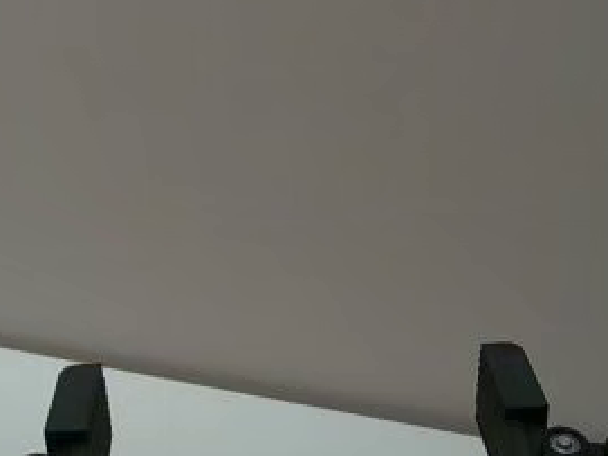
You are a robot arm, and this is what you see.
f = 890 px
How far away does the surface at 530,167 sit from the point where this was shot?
Approximately 39.8 centimeters
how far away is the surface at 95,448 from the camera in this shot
Approximately 15.4 centimeters
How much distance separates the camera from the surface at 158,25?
Approximately 39.9 centimeters
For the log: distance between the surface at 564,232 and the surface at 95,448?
Approximately 30.3 centimeters
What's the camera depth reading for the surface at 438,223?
Approximately 41.7 centimeters
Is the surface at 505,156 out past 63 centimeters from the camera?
No
